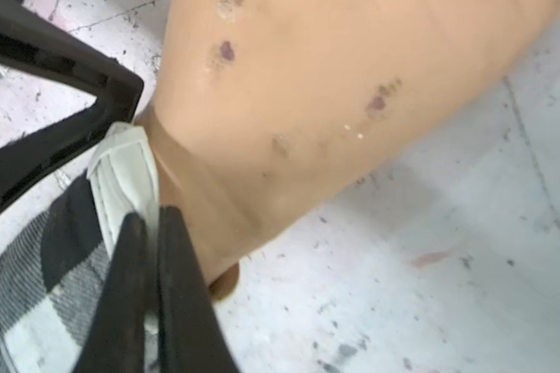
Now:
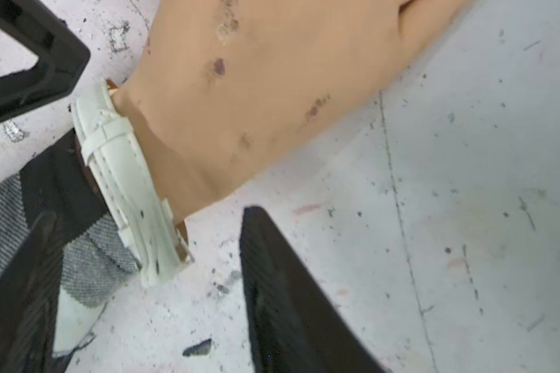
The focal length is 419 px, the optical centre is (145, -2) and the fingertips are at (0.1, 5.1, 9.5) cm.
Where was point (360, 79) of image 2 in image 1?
[449, 56]
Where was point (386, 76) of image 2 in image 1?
[501, 54]
